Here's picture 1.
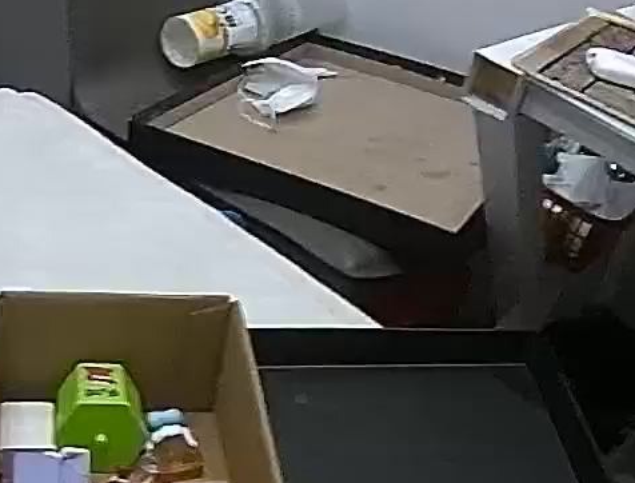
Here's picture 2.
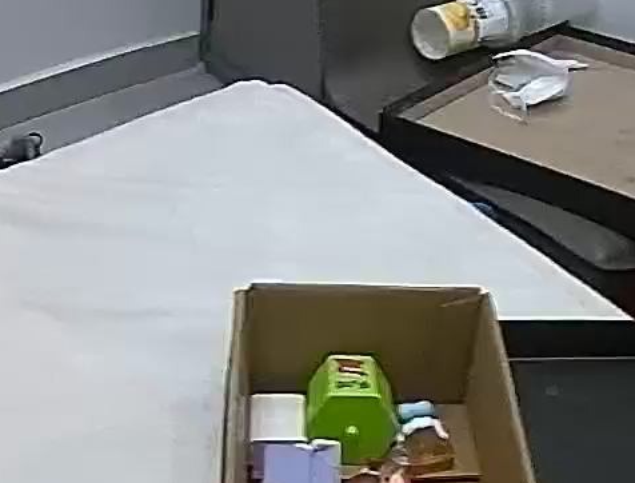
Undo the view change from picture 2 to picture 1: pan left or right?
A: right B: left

B: left

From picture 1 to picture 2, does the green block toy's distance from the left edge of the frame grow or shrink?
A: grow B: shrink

A: grow

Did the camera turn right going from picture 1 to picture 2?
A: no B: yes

A: no

